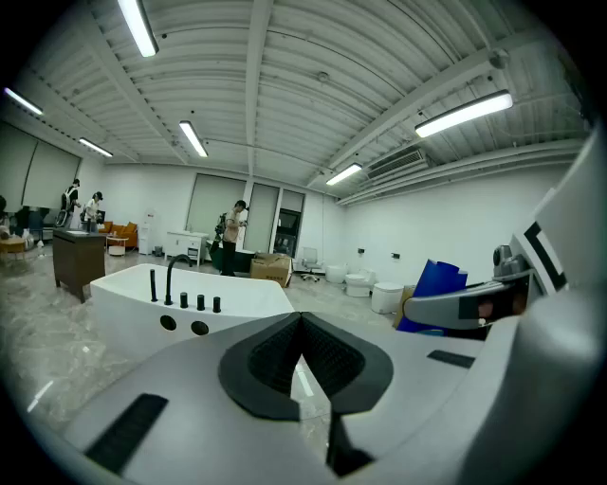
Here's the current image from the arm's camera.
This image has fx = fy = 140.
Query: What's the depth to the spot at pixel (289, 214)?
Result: 179.3 inches
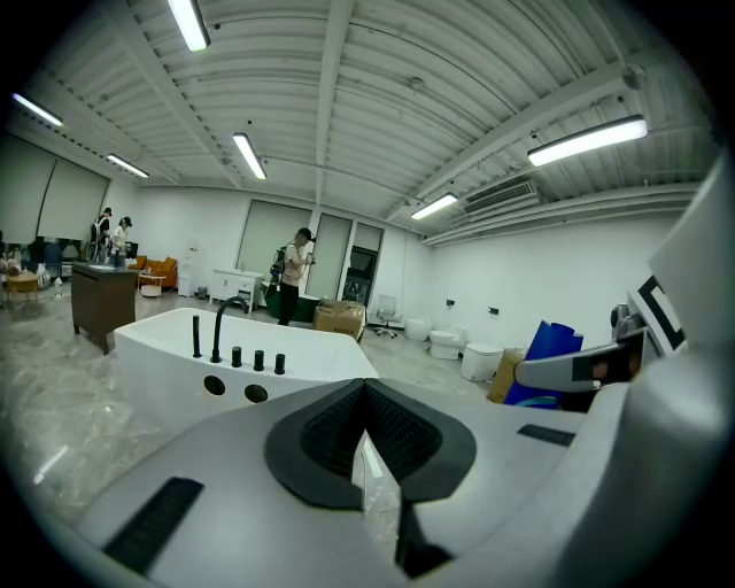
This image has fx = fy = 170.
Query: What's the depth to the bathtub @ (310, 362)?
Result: 35.0 inches
